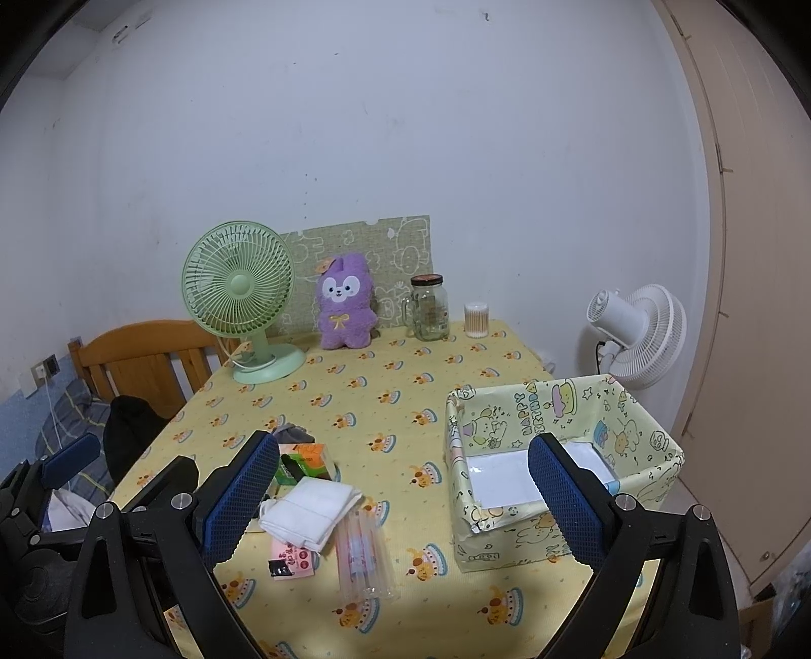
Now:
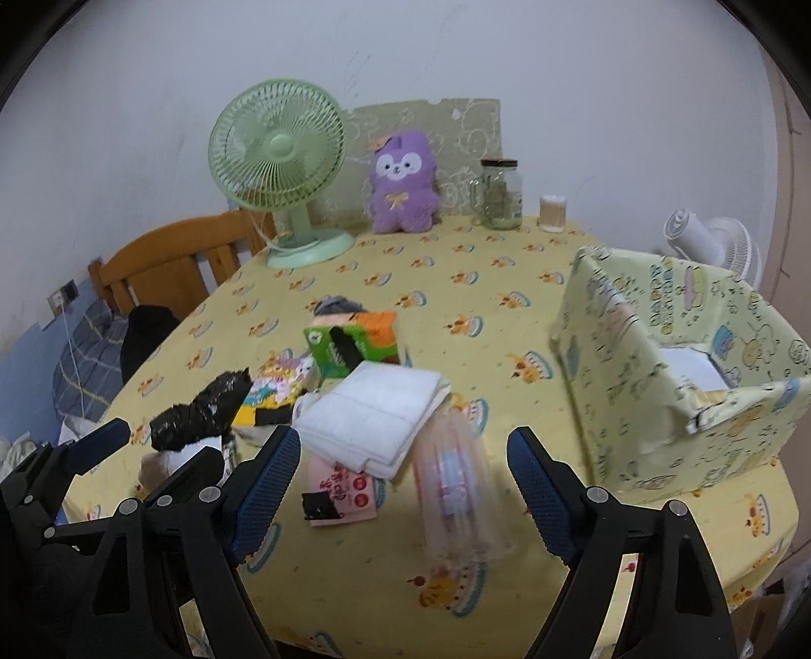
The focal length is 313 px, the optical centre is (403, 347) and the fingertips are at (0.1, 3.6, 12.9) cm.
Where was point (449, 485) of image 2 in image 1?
[354, 556]
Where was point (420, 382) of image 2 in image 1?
[339, 493]
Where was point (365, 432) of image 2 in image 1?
[302, 524]
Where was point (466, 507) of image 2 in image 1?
[363, 569]
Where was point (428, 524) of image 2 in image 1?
[342, 579]
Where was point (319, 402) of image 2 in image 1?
[275, 505]
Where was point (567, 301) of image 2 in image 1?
[445, 429]
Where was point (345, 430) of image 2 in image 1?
[291, 523]
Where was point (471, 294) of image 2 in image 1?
[391, 414]
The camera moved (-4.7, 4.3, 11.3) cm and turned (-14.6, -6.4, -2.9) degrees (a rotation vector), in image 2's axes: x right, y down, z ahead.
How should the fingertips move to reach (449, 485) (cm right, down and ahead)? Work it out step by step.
Match in image 1: (354, 556)
Lens distortion: too large to triangulate
Depth by eye ≈ 15.5 cm
Right of the camera ≈ 2.5 cm
Down from the camera ≈ 7.4 cm
Offset = (right, down, depth) - fingertips = (2.5, 7.4, 15.5) - (0.1, 3.6, 12.9) = (2.4, 3.8, 2.6) cm
Would closing now pinch that exact spot? no
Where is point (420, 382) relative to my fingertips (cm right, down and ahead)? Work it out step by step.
Match in image 1: (339, 493)
Lens distortion: too large to triangulate
Depth by eye ≈ 19.9 cm
Right of the camera = (x - centre x) · depth / focal length = (420 - 403) · 19.9 / 313 = 1.1 cm
Down from the camera = (y - centre y) · depth / focal length = (382 - 347) · 19.9 / 313 = 2.2 cm
Offset = (right, down, depth) - fingertips = (1.1, 2.2, 19.9) - (0.1, 3.6, 12.9) = (1.0, -1.4, 7.0) cm
Would closing now pinch that exact spot? no
